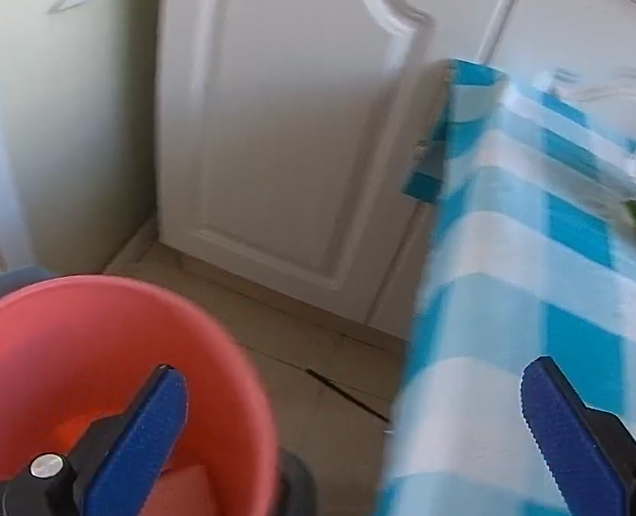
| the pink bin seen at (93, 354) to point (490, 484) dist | 28.3 centimeters. |
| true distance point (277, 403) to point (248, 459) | 53.8 centimeters. |
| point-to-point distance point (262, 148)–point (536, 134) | 37.3 centimeters. |
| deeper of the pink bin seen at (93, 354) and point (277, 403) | Point (277, 403). |
